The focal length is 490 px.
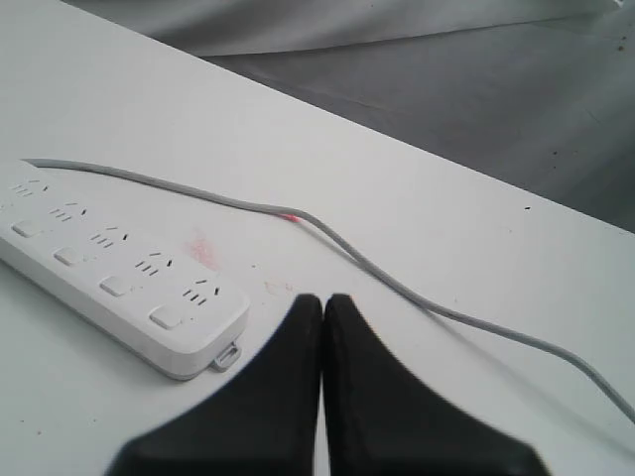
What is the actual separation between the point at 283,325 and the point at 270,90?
2.249 ft

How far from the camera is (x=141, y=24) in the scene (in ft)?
4.295

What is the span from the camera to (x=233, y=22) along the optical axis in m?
1.236

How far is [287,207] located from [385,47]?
789 mm

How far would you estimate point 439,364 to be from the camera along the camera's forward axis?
0.365 m

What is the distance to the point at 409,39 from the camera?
3.663ft

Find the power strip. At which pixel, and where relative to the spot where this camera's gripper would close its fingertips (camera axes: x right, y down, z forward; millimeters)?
(119, 282), offset (-128, 8, 195)

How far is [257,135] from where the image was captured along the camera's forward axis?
0.607m

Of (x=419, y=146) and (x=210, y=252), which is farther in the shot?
(x=419, y=146)

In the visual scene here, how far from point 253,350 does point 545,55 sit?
0.985 m

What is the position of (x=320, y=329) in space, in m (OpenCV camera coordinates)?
(0.001, 0.023, 0.099)

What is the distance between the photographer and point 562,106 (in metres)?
1.077

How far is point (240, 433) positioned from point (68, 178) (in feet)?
1.466

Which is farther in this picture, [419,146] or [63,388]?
[419,146]

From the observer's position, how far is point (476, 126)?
1.162 metres

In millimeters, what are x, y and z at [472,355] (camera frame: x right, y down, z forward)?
(121, 107, 381)

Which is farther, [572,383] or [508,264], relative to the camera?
[508,264]

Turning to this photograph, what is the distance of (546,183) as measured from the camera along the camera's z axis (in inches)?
45.67
